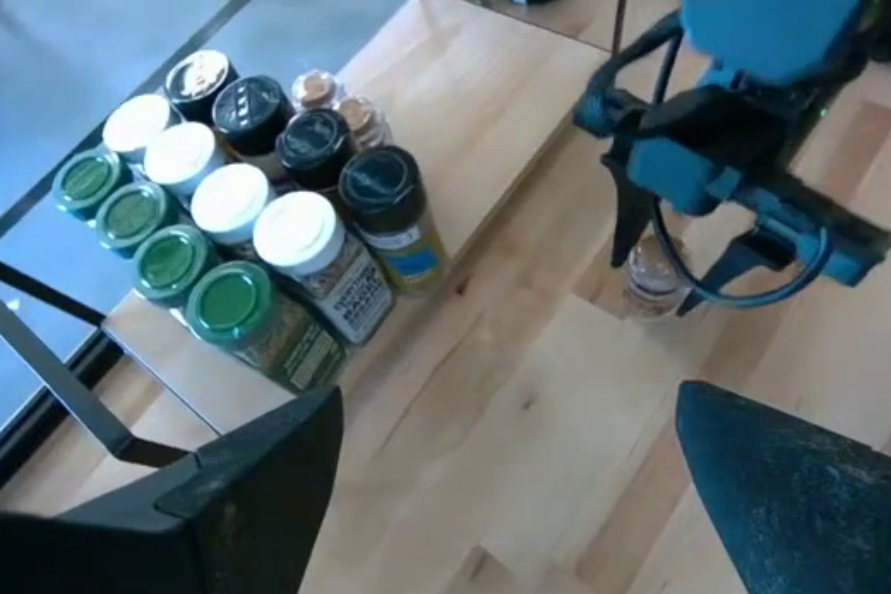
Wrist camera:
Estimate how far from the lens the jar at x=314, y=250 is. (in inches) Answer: 10.8 in.
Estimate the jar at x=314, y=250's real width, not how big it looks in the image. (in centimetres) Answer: 3.8 cm.
